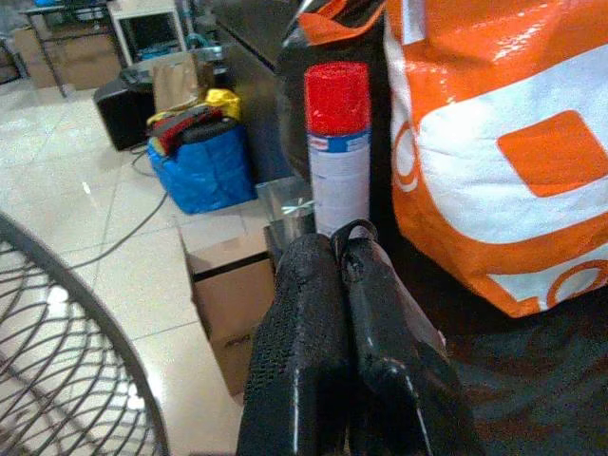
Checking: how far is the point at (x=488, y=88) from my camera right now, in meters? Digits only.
0.251
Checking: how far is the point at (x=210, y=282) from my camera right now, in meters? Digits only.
0.866
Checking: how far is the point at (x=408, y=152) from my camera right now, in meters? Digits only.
0.335
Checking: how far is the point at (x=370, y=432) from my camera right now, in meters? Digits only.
0.059
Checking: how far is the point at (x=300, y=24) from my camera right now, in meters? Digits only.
0.395
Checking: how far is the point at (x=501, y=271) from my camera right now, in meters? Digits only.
0.316
